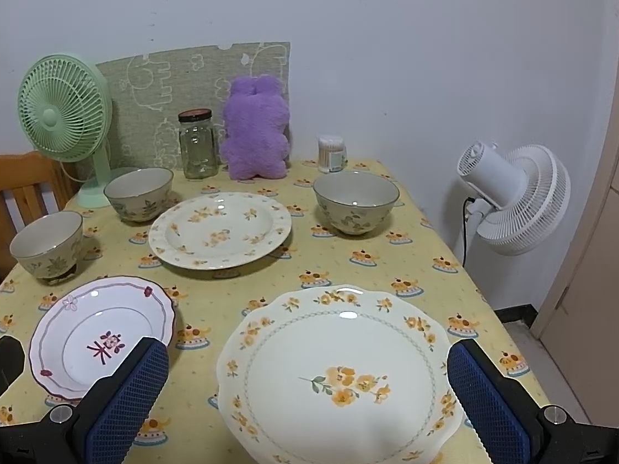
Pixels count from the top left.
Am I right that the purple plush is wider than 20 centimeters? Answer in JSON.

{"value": false}

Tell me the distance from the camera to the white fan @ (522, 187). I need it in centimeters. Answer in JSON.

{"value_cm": 65.5}

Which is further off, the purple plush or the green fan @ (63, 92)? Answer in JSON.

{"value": "purple plush"}

